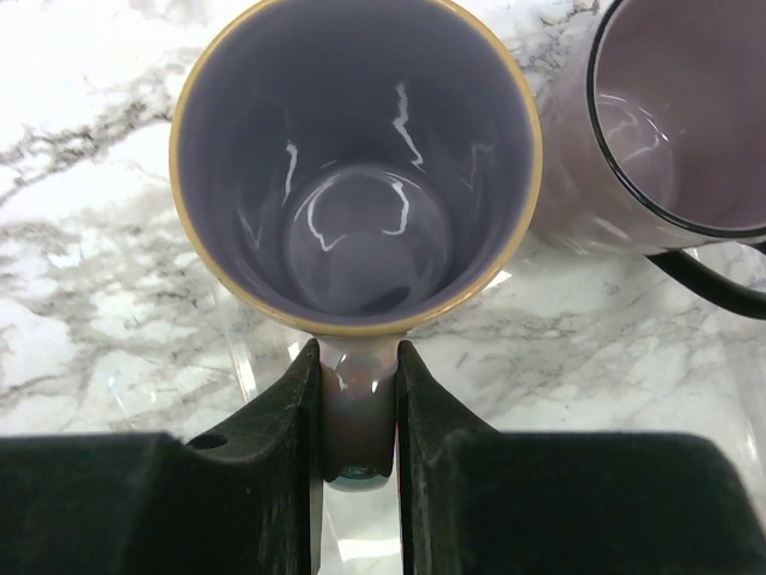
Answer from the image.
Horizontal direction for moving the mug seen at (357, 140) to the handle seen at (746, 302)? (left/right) right
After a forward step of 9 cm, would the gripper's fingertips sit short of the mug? no
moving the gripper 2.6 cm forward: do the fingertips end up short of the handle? yes
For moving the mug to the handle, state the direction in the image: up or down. down
